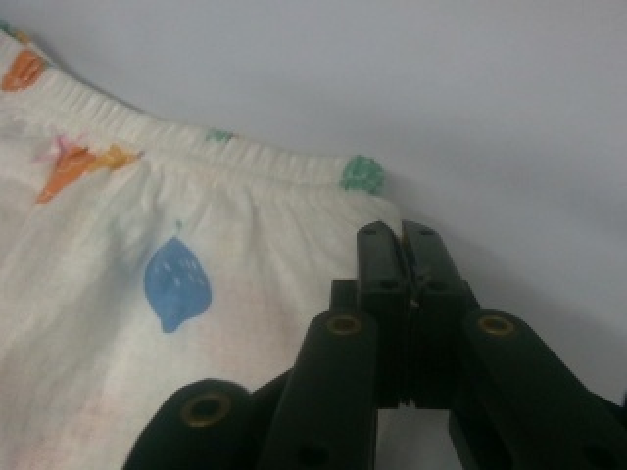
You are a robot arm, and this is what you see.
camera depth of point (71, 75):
17.8 cm
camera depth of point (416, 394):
7.7 cm
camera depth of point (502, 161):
13.3 cm
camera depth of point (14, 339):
10.4 cm
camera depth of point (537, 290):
11.7 cm
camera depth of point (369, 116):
14.8 cm
